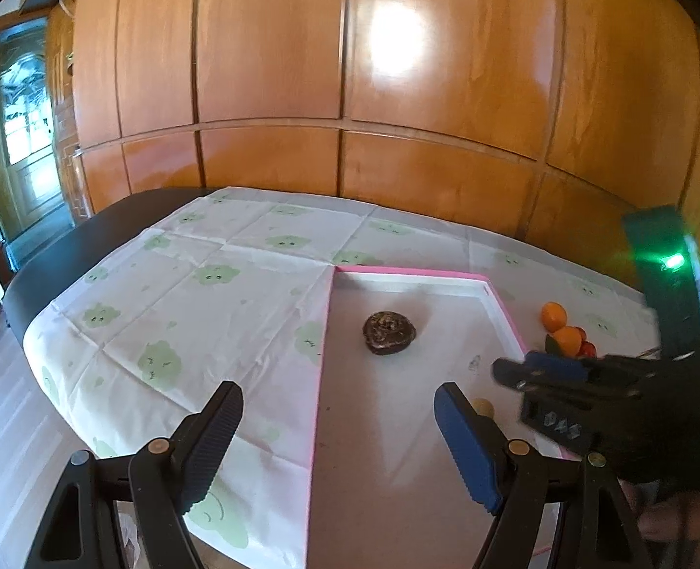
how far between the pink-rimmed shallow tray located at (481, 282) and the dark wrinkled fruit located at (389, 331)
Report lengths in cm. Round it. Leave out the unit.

15

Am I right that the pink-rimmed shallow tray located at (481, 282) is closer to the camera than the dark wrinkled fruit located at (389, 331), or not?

No.

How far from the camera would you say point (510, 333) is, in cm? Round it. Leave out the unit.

27

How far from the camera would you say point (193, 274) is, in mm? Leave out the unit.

368

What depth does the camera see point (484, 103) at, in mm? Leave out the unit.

422

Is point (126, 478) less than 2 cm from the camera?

No.

